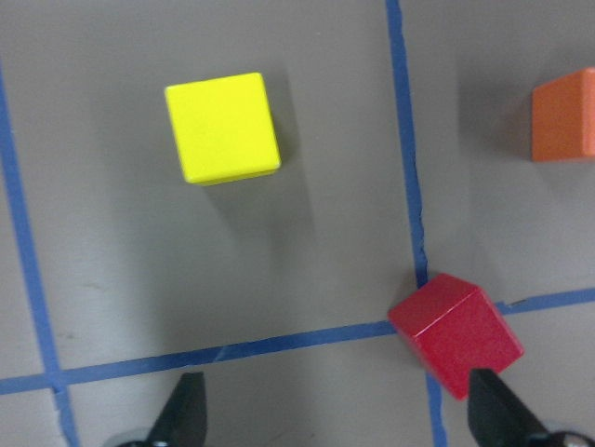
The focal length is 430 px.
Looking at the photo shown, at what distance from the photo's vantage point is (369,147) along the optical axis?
275mm

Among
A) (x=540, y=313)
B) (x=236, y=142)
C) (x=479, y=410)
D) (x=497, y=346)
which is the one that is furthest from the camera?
(x=540, y=313)

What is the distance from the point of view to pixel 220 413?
0.28 metres

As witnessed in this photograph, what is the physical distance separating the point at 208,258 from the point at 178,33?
13.7 cm

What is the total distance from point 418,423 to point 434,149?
18.4 cm

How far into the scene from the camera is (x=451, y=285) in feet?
0.85

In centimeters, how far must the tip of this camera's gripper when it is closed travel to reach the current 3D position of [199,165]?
12.3

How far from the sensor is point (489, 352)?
240 millimetres

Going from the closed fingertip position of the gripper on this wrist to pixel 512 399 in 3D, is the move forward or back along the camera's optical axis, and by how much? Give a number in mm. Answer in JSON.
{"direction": "back", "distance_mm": 39}

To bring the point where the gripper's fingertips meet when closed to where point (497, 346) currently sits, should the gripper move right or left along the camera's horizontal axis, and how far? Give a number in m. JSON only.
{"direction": "right", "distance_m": 0.098}

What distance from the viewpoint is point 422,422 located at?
29.2 centimetres

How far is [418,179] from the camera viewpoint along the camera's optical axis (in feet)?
0.92

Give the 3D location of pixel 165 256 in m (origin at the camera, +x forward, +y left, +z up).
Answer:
(0.268, 0.083, -0.019)

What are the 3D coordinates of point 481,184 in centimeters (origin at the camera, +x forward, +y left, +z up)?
(28.4, -11.9, 2.7)

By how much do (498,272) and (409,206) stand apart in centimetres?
7.7

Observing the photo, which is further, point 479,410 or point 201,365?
point 201,365

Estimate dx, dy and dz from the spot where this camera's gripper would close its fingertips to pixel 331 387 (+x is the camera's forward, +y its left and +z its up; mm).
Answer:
(124, -8, -50)

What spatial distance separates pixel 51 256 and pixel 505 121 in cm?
29.9

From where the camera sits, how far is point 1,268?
0.26 m

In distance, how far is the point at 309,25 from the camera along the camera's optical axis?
266 mm

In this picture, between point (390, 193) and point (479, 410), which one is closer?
point (479, 410)

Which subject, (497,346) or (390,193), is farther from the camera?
(390,193)

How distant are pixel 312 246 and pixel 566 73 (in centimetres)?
20.3

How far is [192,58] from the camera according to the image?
261 mm

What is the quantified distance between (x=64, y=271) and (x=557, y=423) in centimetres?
34.5

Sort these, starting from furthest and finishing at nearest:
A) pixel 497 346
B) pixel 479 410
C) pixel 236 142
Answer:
pixel 497 346 > pixel 236 142 > pixel 479 410

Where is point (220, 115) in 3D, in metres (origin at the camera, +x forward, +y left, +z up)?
(0.217, 0.040, 0.055)
